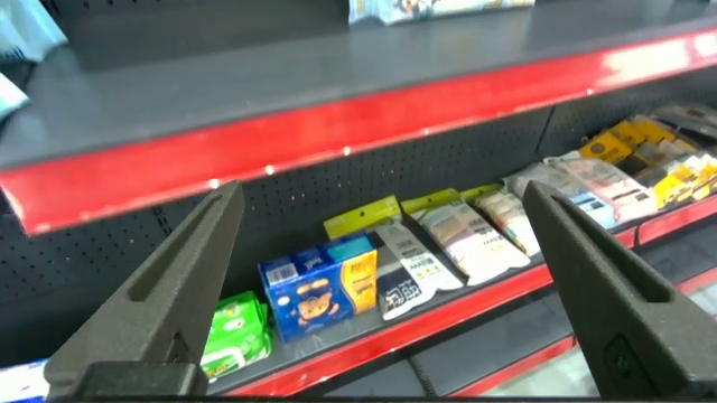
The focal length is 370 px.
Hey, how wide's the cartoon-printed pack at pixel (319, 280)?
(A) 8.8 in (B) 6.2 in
(B) 6.2 in

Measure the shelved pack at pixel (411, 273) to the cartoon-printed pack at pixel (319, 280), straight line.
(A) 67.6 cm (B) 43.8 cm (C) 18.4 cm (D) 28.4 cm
(C) 18.4 cm

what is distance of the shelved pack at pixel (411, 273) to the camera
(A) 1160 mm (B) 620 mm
(B) 620 mm

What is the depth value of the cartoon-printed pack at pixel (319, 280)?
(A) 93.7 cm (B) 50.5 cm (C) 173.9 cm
(B) 50.5 cm

